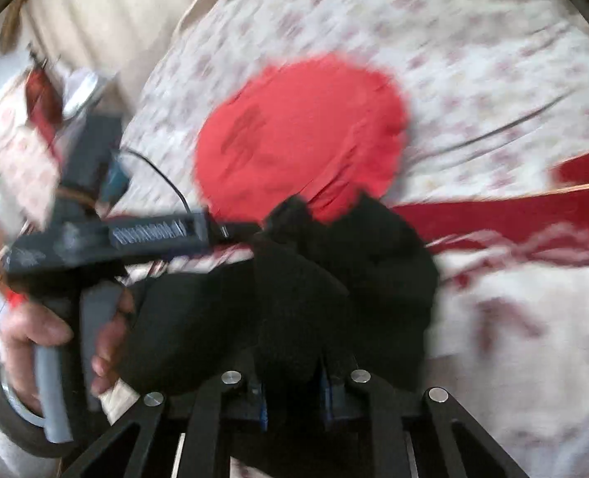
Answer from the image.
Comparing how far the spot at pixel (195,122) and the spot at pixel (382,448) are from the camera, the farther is the spot at pixel (195,122).
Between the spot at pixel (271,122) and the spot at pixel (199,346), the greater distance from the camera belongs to the spot at pixel (271,122).
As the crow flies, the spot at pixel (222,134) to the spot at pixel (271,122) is 11 cm.
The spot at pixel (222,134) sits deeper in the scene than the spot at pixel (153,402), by 36 cm.
